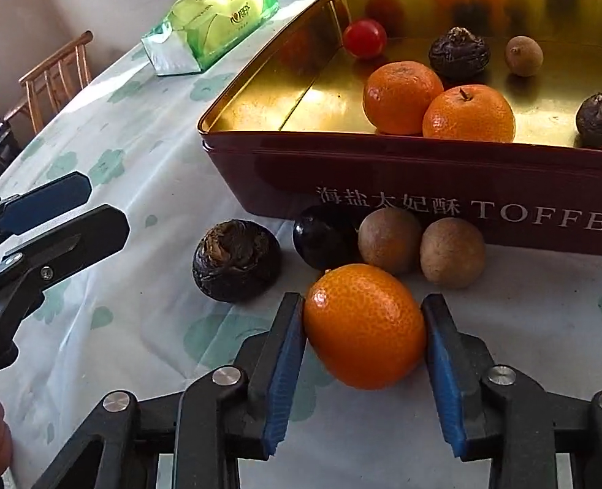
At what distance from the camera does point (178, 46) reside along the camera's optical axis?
0.32 metres

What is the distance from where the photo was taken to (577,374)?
9.2cm

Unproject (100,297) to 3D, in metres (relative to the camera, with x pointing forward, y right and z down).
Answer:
(0.190, -0.114, 0.032)

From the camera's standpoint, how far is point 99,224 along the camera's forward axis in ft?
0.43

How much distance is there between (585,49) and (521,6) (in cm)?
5.5

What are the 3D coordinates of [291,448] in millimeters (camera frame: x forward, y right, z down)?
(116, -6, 70)

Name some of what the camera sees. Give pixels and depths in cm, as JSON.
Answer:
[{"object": "loose round orange mandarin", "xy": [366, 325], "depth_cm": 10.1}]

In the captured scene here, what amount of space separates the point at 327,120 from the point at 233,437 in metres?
0.18

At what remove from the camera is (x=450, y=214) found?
0.13 meters

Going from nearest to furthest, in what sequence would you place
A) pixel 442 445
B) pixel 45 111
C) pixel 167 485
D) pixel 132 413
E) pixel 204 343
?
pixel 132 413, pixel 442 445, pixel 167 485, pixel 204 343, pixel 45 111

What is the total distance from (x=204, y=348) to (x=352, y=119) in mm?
145

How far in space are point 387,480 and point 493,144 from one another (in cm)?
10.7

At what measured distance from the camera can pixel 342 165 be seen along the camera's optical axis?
0.13 meters

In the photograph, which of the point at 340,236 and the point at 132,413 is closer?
the point at 132,413

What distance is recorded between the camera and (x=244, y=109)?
0.614 feet

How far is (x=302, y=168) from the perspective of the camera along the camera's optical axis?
0.14m

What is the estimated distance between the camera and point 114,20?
1.44 m

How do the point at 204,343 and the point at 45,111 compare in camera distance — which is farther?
the point at 45,111
